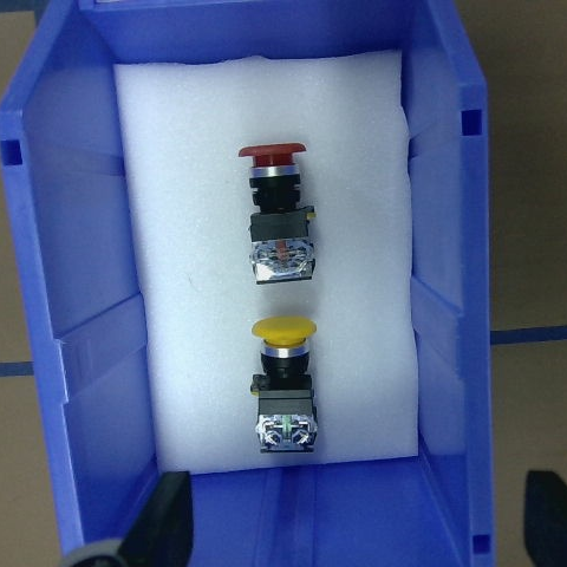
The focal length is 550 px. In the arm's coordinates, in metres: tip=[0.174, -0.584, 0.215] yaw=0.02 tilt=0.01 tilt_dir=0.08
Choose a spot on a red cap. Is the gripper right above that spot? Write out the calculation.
Red cap: pixel (272, 154)
Spot straight below the gripper: (338, 342)
Gap right in the image ~ -0.037 m
Gap up in the image ~ 0.114 m
Image right, in the arm's axes = (cos(yaw), sin(yaw)) = (cos(0.02), sin(0.02)) = (1.000, 0.020)
Image up, in the arm's axes = (-sin(yaw), cos(yaw)) = (-0.020, 1.000)
Move = gap right * image right + gap up * image up = -0.037 * (1.000, 0.020) + 0.114 * (-0.020, 1.000) = (-0.039, 0.113) m
Target = tip + move = (0.174, -0.584) + (-0.039, 0.113) = (0.135, -0.471) m
Length of the move = sqrt((-0.039)**2 + 0.113**2) = 0.120 m
Lined up (within 0.02 m)? 0.120 >= 0.02, so no
